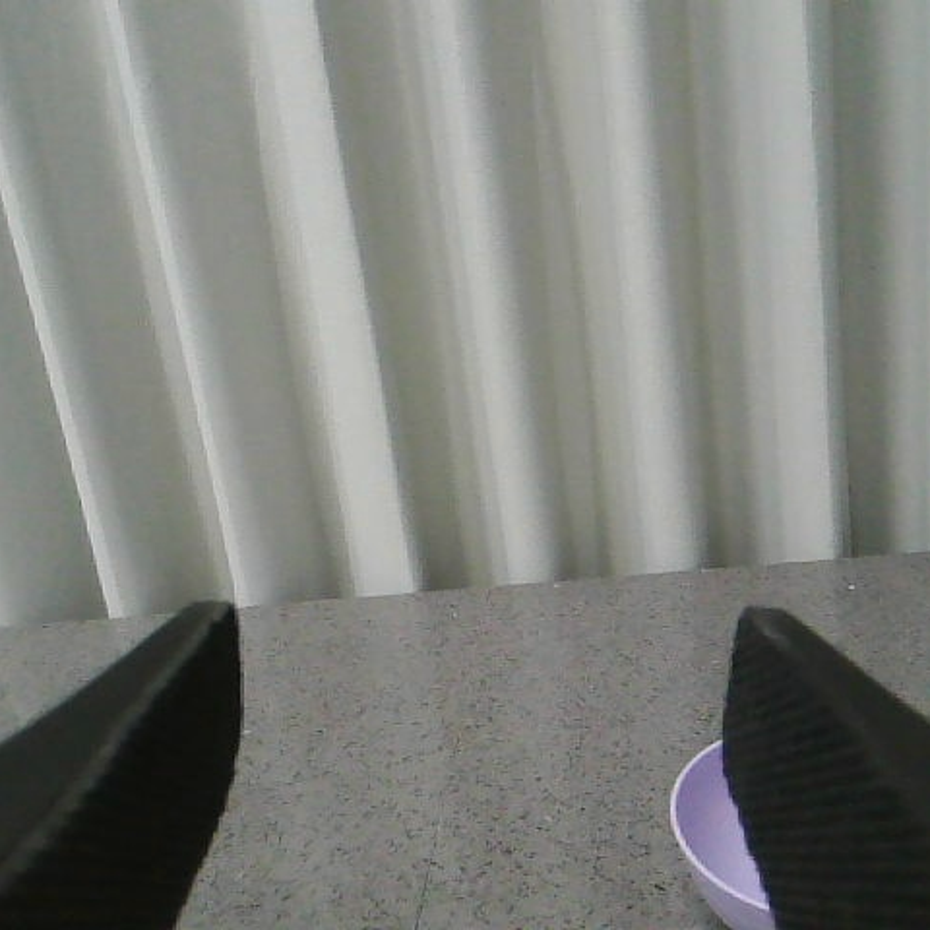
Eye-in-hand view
What translation of the gripper, in its own frame, lands the fingertips on the bowl seen at x=710, y=834?
(A) 11.1 centimeters to the right, 28.7 centimeters up, 27.6 centimeters forward (B) 11.1 centimeters to the left, 28.7 centimeters down, 27.6 centimeters forward (C) 11.1 centimeters to the right, 28.7 centimeters down, 27.6 centimeters forward (D) 11.1 centimeters to the left, 28.7 centimeters up, 27.6 centimeters forward
-> (C)
